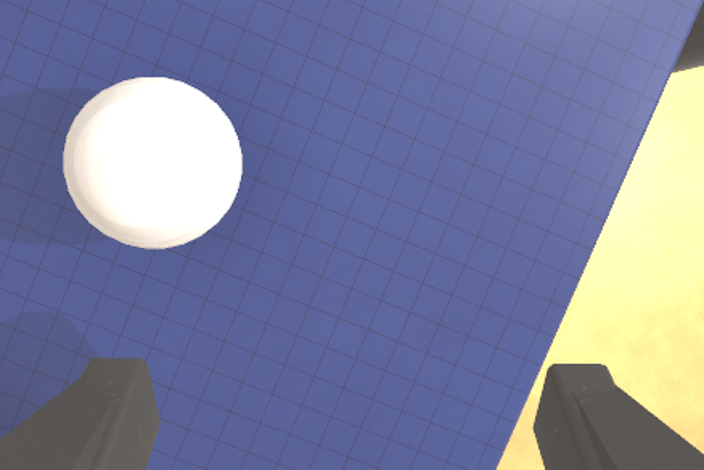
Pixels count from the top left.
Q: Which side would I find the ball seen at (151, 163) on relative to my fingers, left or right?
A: left
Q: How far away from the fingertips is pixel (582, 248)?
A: 0.120 metres
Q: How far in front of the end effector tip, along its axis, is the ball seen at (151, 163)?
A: 0.051 metres
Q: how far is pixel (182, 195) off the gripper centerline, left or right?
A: left by 0.041 metres
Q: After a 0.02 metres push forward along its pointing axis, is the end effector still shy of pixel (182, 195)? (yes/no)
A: yes
